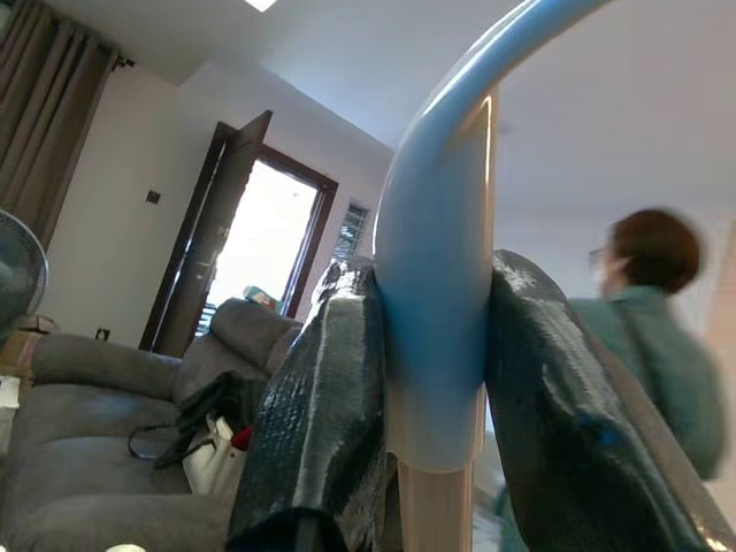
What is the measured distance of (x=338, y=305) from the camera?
0.072 meters

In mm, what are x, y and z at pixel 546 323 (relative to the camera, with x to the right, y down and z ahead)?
(26, 8, 67)

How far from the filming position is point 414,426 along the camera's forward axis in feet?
0.303

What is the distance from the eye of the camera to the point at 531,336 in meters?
0.066

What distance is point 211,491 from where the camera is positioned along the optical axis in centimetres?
97.8

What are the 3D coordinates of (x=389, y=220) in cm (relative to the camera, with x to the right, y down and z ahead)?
(0.4, -0.8, 7.8)

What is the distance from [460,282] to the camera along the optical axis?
7.9 cm

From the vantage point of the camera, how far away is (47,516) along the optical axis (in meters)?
0.962

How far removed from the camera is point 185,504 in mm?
965

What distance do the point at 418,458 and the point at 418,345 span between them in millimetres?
25

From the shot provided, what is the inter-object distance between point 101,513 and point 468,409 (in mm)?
1123

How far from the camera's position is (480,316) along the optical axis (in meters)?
0.081

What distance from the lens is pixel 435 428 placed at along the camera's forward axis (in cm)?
9.2

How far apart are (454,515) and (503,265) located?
6.2 centimetres

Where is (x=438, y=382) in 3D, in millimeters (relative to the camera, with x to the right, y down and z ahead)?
(14, 23, 92)
